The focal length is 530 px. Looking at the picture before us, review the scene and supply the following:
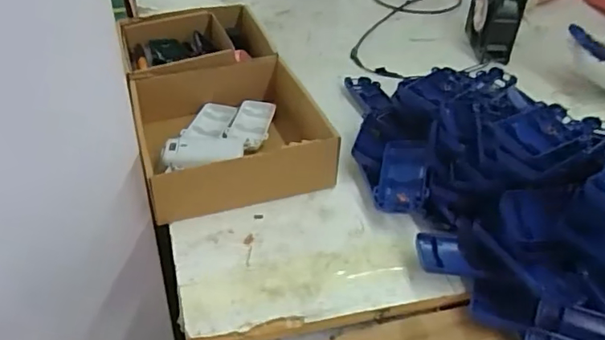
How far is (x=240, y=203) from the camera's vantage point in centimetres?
57.7

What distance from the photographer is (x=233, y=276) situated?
512 mm

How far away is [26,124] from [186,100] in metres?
0.244

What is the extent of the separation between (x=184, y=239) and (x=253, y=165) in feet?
0.337

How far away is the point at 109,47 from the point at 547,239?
0.417 metres

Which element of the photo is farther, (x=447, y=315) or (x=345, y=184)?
(x=345, y=184)

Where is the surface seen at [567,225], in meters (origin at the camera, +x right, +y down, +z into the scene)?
(0.225, 0.045, 0.511)

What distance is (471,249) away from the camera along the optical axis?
1.736 feet

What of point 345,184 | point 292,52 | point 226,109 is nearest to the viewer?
point 345,184

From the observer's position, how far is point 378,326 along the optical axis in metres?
0.505

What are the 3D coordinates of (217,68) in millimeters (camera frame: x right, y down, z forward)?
(-111, -131, 672)

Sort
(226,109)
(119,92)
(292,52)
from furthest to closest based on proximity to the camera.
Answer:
(292,52) > (226,109) > (119,92)

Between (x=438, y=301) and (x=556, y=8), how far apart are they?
0.683 metres

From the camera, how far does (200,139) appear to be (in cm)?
63.7

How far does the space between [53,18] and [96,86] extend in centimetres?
7.7

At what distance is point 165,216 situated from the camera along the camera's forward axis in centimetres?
54.7

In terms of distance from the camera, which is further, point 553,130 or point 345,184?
point 345,184

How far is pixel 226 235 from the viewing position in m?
0.550

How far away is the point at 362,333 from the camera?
19.68 inches

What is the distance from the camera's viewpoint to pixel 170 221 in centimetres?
55.3

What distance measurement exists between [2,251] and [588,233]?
22.60 inches

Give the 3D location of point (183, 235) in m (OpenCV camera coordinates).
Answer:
(-0.124, 0.067, 0.545)

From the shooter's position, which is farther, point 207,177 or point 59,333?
point 59,333
